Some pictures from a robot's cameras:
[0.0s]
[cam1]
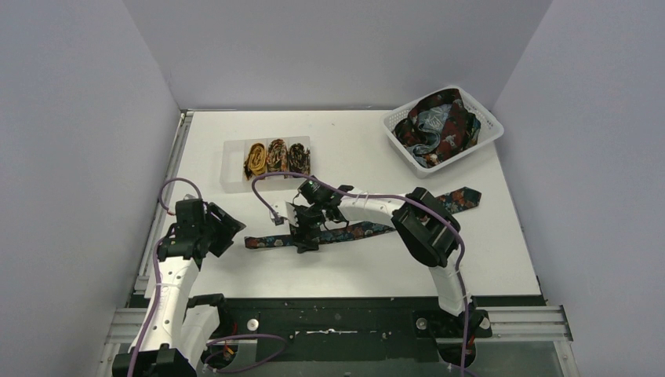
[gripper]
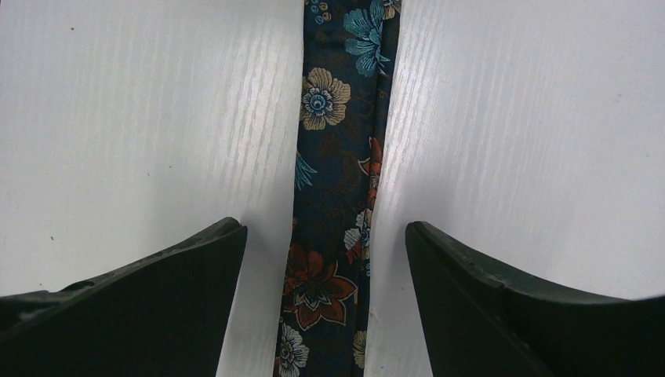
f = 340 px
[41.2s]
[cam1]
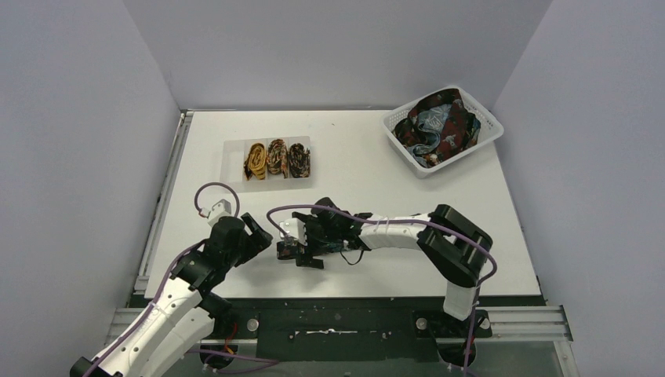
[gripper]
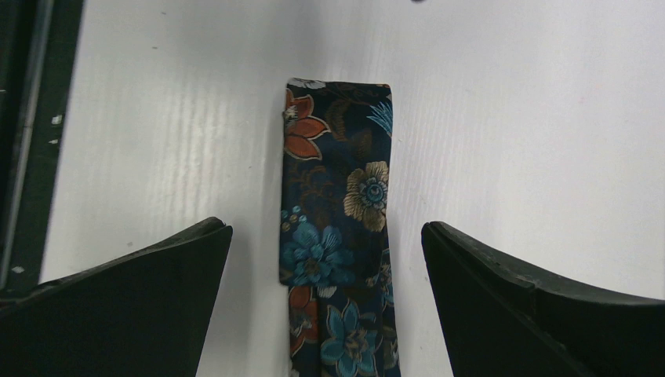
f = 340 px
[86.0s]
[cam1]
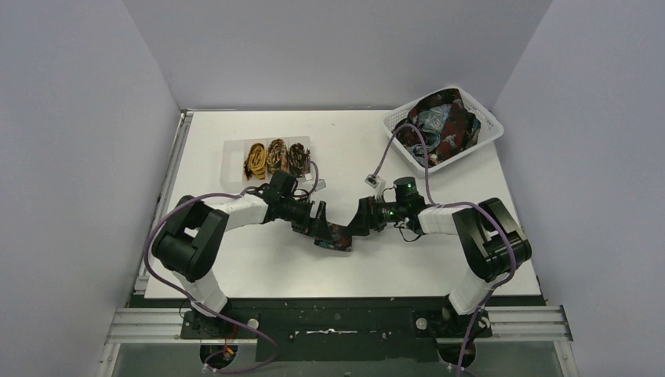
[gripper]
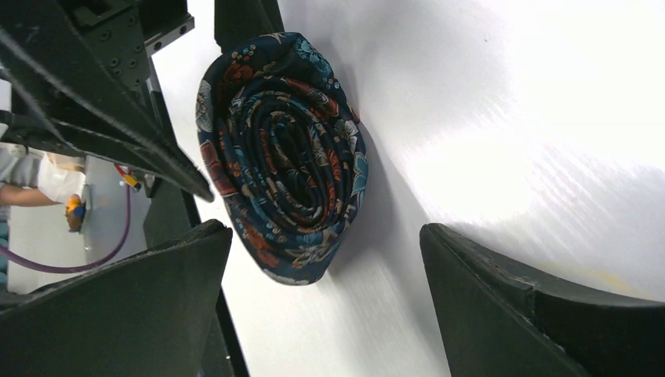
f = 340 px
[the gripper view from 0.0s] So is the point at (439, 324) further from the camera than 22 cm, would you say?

no

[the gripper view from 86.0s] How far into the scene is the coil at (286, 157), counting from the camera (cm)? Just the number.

18.3

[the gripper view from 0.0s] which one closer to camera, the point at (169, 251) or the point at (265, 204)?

point at (169, 251)

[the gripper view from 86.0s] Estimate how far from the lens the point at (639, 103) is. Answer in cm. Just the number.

10.5

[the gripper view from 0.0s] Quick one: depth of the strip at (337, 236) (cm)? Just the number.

14.5

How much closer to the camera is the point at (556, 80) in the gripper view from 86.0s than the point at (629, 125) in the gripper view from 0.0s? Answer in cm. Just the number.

2.5

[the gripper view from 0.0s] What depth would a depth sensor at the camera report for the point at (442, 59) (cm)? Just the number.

14.8

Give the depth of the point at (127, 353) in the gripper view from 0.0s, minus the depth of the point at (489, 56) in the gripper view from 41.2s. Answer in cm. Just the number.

-13.2

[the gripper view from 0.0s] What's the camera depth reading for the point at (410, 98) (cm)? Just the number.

15.0

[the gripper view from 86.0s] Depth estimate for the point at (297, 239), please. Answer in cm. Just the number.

16.0

